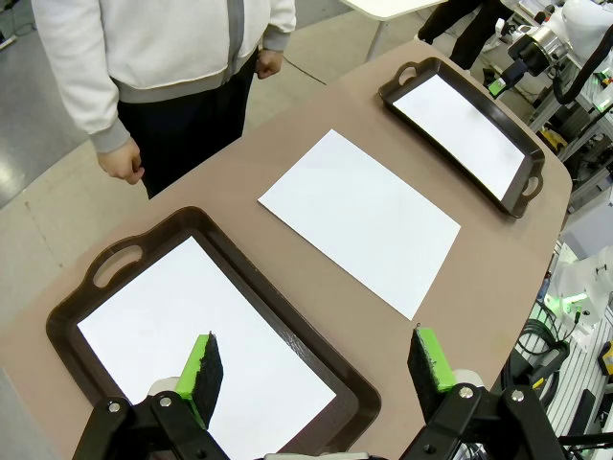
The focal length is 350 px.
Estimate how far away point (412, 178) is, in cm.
61.0
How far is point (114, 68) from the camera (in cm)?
45.0
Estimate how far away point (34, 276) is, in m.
1.197
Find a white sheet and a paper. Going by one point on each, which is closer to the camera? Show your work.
White sheet: pixel (435, 105), depth ≈ 70.7 cm
Paper: pixel (346, 203), depth ≈ 55.8 cm
Compare the depths: 55.8 < 70.7
Closer to the camera: paper
